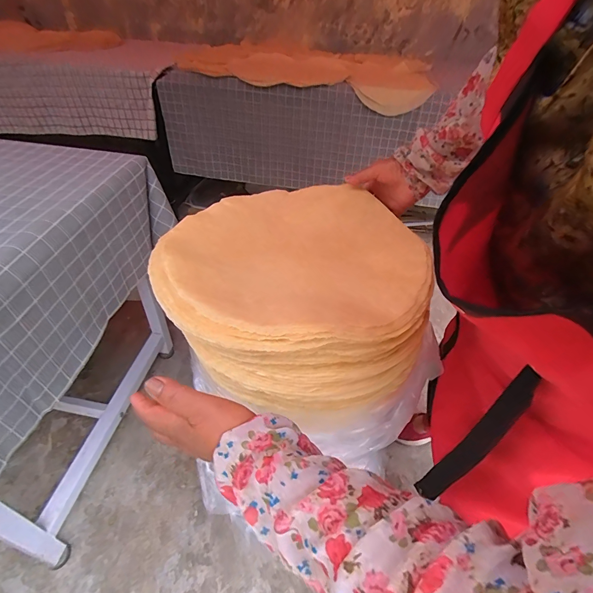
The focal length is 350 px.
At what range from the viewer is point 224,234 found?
1.716ft

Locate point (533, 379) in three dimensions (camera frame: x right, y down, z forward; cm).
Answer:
(22.9, 8.0, 33.4)

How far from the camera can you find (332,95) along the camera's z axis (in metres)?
1.378

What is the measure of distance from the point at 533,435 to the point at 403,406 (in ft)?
0.554

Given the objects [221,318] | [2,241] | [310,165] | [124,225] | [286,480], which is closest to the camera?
[286,480]

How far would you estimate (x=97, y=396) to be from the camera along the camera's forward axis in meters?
1.135

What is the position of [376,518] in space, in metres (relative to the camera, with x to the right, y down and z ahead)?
(0.050, 0.138, 0.215)

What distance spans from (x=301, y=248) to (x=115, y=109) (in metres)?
1.530

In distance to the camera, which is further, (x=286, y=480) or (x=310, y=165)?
(x=310, y=165)

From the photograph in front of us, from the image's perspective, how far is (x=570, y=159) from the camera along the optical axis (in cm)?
19.6

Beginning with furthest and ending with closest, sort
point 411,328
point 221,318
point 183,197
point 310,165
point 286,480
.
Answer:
point 183,197 > point 310,165 > point 411,328 > point 221,318 > point 286,480

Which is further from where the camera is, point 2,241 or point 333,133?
point 333,133

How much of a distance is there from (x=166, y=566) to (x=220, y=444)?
823 mm

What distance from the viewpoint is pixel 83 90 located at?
1.512m

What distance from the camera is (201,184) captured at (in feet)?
7.037

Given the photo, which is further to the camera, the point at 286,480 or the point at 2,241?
the point at 2,241

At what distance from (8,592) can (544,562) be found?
3.785 ft

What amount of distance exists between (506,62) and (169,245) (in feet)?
1.287

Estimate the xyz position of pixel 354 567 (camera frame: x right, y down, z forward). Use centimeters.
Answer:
(3.4, 15.8, 20.1)

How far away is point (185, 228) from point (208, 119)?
118.7 centimetres

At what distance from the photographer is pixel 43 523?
0.775m

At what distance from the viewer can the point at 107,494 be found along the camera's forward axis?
952mm

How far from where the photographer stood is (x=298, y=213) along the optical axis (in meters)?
0.588
